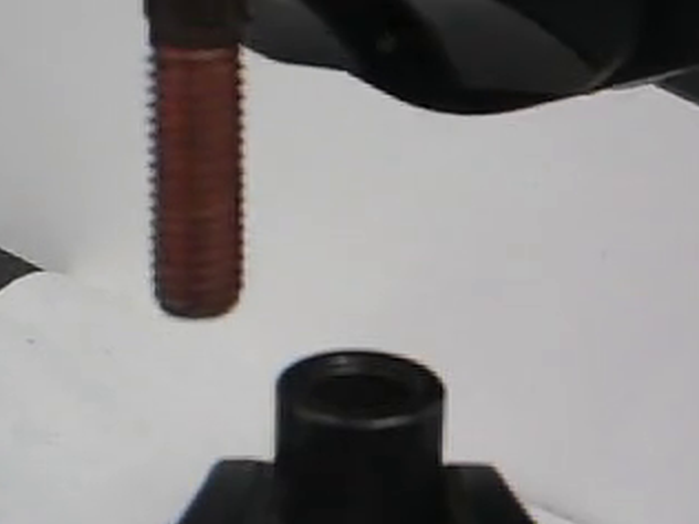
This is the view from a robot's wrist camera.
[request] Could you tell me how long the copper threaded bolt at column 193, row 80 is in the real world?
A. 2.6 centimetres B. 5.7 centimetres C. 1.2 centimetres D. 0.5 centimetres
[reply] A
